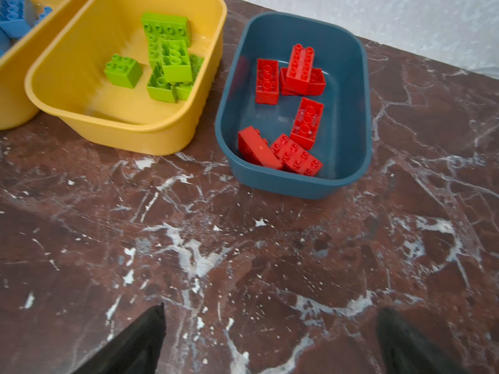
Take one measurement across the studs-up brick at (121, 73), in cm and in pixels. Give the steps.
Actual size ≈ 3.7 cm
Edges: (119, 85), (126, 57)
Apparent size = √((126 − 119)² + (85 − 57)²) = 29 px
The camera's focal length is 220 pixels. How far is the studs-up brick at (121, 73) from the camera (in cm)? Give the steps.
Distance from the camera = focal length × actual size ÷ apparent size = 220 × 3.7 ÷ 29 = 28.1 cm
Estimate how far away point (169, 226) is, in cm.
23.8
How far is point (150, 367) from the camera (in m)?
0.08
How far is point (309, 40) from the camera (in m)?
0.32
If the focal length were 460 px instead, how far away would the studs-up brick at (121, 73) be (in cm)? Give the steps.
Distance from the camera = focal length × actual size ÷ apparent size = 460 × 3.7 ÷ 29 = 58.7 cm
